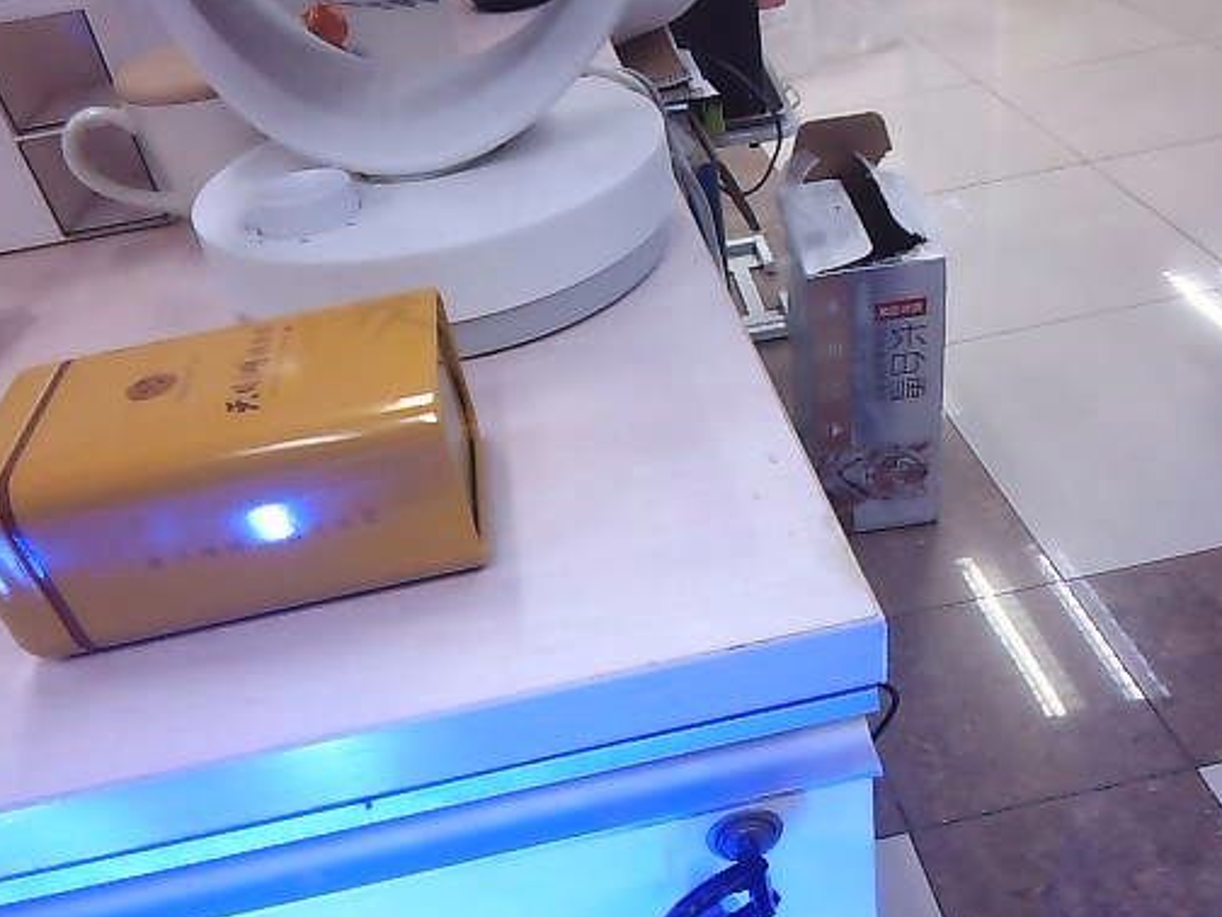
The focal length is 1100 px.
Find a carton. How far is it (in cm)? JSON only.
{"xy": [869, 260], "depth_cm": 126.7}
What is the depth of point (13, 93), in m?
0.557
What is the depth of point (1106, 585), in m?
1.367
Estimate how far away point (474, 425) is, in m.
0.383
